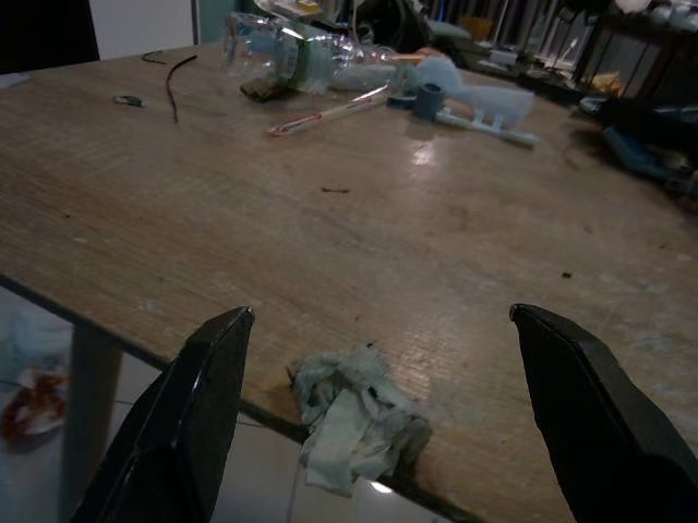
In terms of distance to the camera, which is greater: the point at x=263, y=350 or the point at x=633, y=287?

Probably the point at x=633, y=287.

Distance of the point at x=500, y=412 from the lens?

It's roughly 161 mm from the lens.

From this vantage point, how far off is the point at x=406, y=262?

Roughly 234 mm from the viewpoint.

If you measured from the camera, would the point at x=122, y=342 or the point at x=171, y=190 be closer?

That's the point at x=122, y=342.

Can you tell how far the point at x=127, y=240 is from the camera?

213 mm.

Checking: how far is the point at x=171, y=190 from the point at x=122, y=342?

Estimated: 120 mm.

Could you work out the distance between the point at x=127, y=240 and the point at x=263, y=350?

Approximately 97 mm.

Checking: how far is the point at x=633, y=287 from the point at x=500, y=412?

141 mm or so.

